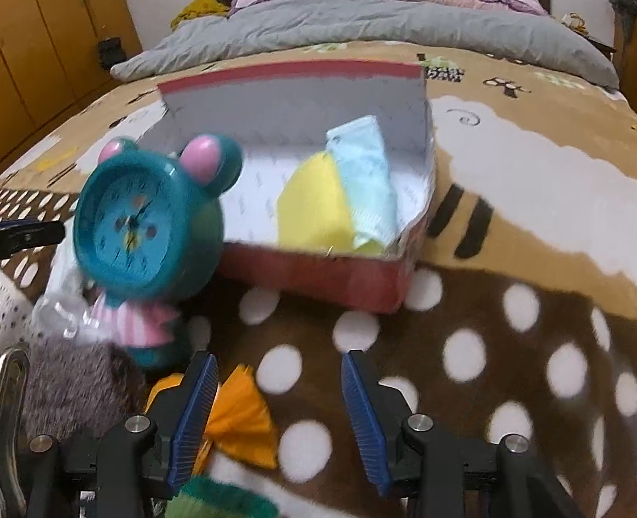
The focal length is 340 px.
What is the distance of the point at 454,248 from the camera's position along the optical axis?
0.716 feet

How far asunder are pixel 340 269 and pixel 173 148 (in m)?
0.29

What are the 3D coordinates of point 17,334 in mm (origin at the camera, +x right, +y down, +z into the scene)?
(-276, 68, 213)

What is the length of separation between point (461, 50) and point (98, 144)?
0.85 metres

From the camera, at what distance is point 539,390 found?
0.470ft

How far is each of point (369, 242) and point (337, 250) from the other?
0.03 metres

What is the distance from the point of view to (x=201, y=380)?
0.309 feet

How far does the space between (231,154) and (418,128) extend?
17.3cm

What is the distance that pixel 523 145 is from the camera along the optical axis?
318 mm

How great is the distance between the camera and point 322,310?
0.675ft

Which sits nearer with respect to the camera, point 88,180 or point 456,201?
point 88,180

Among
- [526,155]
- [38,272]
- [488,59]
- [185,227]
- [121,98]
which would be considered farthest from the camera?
[121,98]

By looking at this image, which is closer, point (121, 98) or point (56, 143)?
point (56, 143)

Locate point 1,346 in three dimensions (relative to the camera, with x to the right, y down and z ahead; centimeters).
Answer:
(-29.9, 8.1, 20.6)

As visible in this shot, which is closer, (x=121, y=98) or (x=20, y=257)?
(x=20, y=257)

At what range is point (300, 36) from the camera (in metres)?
0.80

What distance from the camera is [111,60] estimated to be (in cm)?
189.8

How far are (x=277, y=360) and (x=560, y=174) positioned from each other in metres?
0.33

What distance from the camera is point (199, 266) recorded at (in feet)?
0.54

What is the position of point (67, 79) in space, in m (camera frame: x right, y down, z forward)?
(-1.726, -1.320, 1.634)

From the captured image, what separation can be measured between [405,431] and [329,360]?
4.29 inches

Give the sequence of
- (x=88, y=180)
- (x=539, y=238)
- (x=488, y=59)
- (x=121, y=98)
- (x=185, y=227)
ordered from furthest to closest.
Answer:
(x=121, y=98) > (x=488, y=59) > (x=539, y=238) > (x=88, y=180) > (x=185, y=227)

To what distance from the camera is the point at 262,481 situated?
0.452 ft
